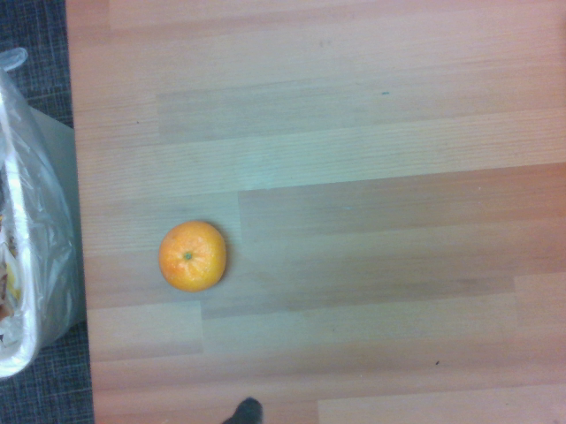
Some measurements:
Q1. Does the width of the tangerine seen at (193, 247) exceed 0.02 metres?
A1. Yes

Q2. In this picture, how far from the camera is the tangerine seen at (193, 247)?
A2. Around 407 millimetres

